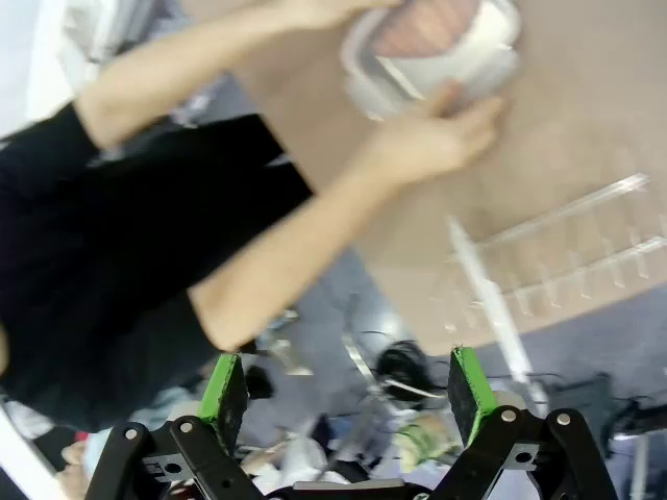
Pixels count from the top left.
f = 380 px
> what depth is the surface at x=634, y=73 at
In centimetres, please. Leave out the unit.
28.6
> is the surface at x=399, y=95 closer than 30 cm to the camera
No
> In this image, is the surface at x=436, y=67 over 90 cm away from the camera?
No
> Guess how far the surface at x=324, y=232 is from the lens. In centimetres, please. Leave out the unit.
37.0
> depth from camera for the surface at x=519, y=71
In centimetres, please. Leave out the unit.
36.7
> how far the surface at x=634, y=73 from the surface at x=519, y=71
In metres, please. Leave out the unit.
0.142
